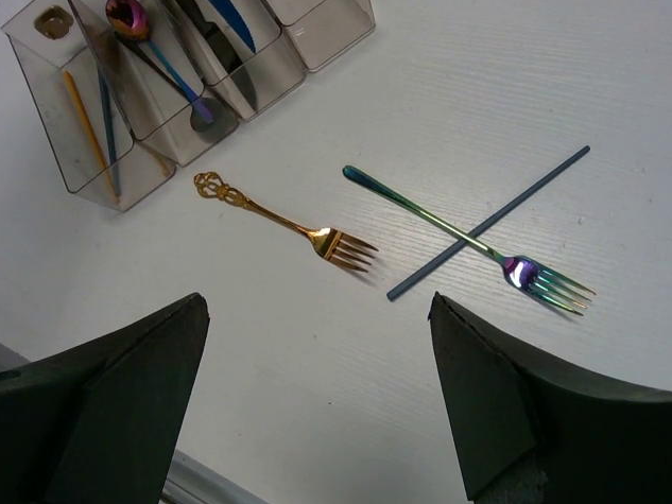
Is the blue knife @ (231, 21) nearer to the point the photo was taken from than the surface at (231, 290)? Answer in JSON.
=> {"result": false}
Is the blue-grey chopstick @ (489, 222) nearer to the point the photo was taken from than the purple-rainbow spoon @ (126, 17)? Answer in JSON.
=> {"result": true}
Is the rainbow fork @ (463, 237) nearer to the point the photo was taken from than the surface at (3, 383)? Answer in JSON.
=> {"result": false}
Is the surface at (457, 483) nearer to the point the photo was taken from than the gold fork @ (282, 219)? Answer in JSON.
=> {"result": true}
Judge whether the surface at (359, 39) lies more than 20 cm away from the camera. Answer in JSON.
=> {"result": true}
